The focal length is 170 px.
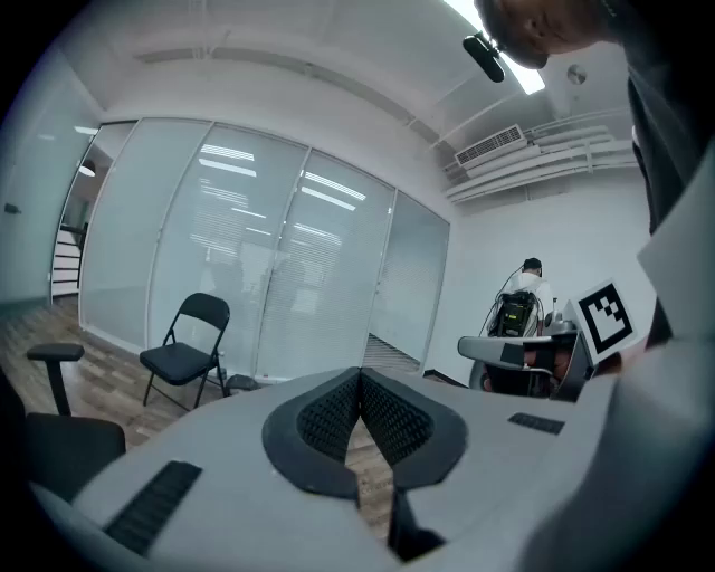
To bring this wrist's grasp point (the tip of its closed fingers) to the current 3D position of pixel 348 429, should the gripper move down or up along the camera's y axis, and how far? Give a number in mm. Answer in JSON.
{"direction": "down", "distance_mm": 36}

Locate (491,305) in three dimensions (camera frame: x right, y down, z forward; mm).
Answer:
(1764, 266, 1917)

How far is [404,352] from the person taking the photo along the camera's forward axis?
6.953ft

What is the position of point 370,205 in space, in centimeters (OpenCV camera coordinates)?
(12.8, -92.4, 181.6)

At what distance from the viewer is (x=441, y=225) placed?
2352 mm

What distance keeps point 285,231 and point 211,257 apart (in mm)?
702

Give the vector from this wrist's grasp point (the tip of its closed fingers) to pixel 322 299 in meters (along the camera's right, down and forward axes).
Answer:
(-0.370, 0.088, 1.525)

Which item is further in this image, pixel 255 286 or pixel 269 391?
pixel 255 286

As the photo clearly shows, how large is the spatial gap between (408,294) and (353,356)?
39.97 inches

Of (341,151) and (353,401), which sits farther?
(341,151)

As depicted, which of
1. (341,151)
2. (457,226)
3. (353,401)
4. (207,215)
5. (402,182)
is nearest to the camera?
(353,401)

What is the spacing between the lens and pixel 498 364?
13.7cm

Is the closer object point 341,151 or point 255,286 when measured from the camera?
point 255,286

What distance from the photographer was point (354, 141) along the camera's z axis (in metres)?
1.682

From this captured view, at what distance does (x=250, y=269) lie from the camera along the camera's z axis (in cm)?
133.9

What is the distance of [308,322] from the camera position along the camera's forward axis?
1588 millimetres

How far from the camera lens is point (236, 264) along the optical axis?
50.44 inches

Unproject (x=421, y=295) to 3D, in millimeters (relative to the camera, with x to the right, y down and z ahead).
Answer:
(847, 133, 2200)

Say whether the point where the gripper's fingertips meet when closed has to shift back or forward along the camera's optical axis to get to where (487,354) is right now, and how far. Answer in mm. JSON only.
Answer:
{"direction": "forward", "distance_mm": 40}

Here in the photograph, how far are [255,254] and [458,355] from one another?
280.9cm

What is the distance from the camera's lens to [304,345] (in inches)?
62.01

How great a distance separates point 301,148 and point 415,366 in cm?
308.9

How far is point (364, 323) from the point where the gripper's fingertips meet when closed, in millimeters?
1772

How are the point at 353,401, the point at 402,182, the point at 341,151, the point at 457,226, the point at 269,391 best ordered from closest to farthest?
the point at 269,391 < the point at 353,401 < the point at 341,151 < the point at 402,182 < the point at 457,226

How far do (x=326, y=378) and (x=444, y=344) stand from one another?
278.9 cm

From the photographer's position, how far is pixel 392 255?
1962 millimetres

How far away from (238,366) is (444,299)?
2699 millimetres
